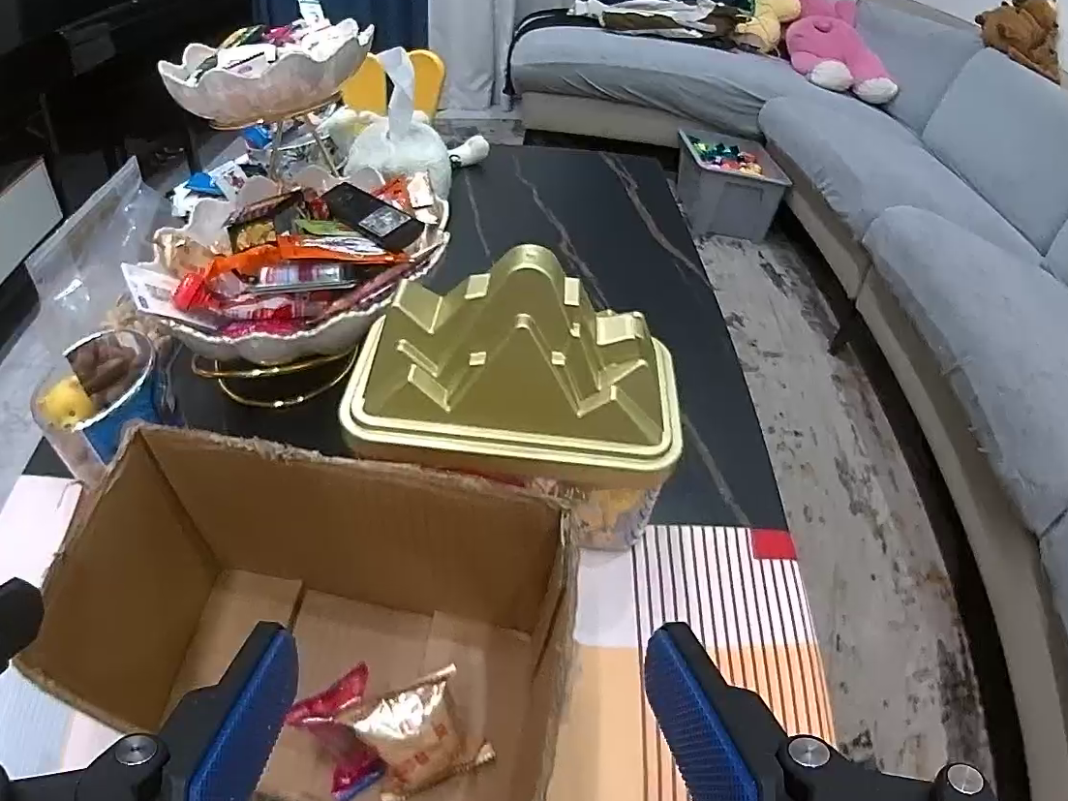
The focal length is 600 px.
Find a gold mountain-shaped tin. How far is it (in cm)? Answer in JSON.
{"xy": [503, 374], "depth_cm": 32.4}
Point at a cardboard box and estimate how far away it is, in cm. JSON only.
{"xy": [406, 570], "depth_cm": 32.9}
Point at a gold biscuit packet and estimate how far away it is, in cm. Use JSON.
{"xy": [411, 723], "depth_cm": 27.6}
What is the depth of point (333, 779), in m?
0.30
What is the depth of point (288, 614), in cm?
36.4
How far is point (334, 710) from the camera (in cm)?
29.5
